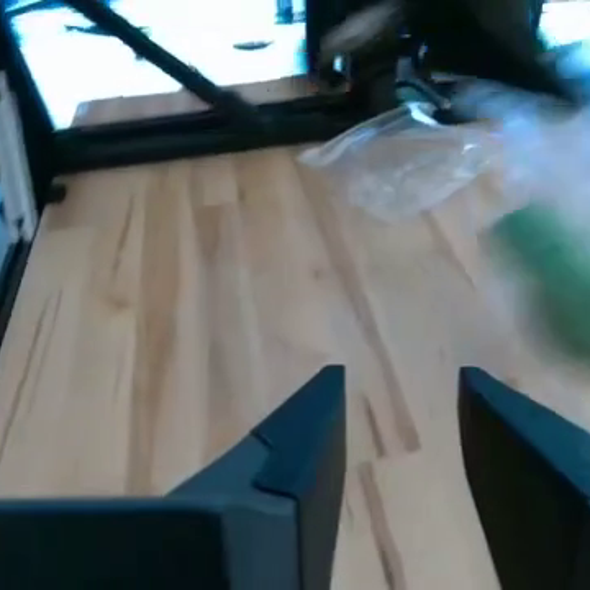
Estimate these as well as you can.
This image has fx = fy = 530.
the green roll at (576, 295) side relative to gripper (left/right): right
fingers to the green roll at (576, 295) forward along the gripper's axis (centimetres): 29.7
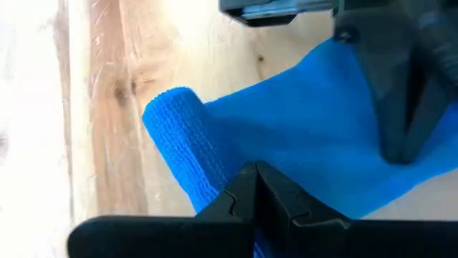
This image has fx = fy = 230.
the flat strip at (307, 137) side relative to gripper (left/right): right
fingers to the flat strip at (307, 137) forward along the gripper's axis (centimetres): 0.6
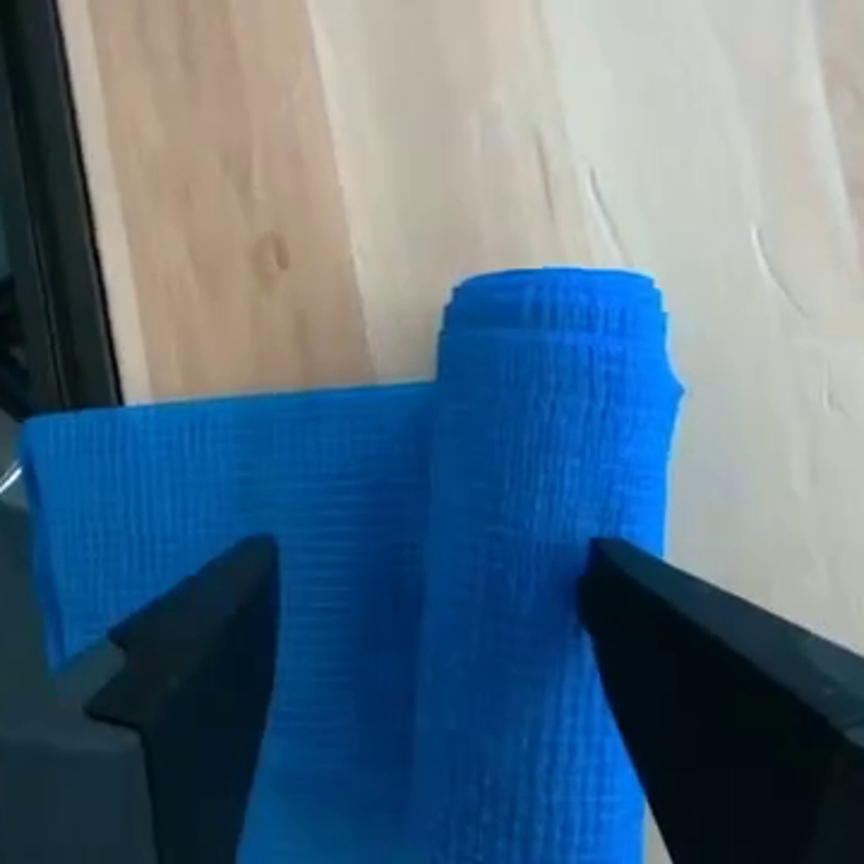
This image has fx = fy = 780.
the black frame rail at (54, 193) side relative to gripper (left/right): left
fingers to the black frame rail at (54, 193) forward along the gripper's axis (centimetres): 7.8
